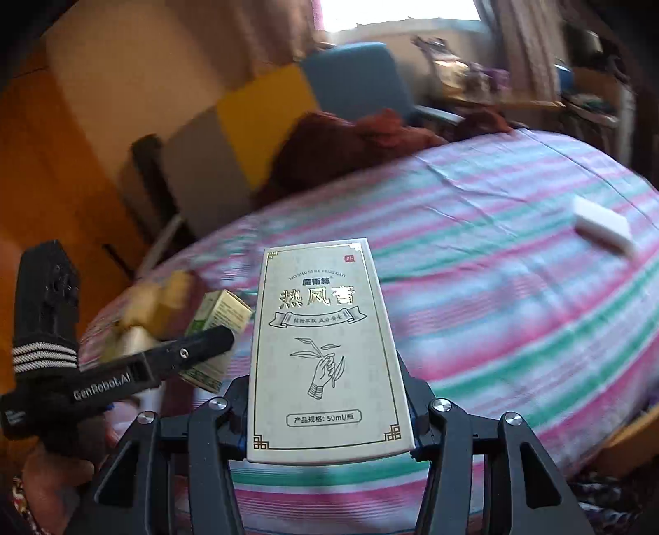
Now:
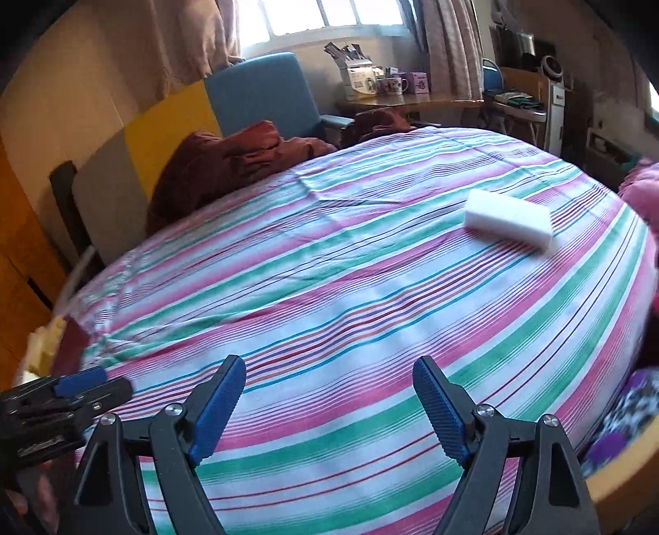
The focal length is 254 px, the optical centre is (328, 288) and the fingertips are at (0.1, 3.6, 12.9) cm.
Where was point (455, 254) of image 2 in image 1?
[569, 246]
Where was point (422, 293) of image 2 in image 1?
[554, 271]
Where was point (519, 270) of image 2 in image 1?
[611, 265]
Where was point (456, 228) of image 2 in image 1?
[566, 226]
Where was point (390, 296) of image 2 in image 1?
[534, 271]
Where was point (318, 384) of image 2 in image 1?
[497, 327]
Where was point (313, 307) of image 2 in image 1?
[480, 272]
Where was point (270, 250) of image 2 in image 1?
[426, 224]
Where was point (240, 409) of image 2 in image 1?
[437, 346]
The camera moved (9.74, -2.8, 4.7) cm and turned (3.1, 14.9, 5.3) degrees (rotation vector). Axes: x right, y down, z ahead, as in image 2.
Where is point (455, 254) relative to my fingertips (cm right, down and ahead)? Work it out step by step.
Same point in image 1: (569, 246)
Lens distortion: too large to triangulate
Depth ~ 20.0 cm
Right of the camera ~ 11.1 cm
Down from the camera ~ -3.0 cm
Offset = (right, down, depth) - fingertips = (11.1, -3.0, 20.0) - (0.1, 3.6, 12.9) = (11.0, -6.6, 7.1) cm
Is that point where the fingertips would close? no
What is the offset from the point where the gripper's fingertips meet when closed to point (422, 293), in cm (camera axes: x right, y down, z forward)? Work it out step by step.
Same point in image 1: (554, 271)
Lens distortion: too large to triangulate
Depth ~ 18.0 cm
Right of the camera ~ 7.0 cm
Down from the camera ~ 0.3 cm
Offset = (right, down, depth) - fingertips = (7.0, 0.3, 18.0) - (0.1, 3.6, 12.9) = (6.9, -3.3, 5.1) cm
Is that point where the fingertips would close? no
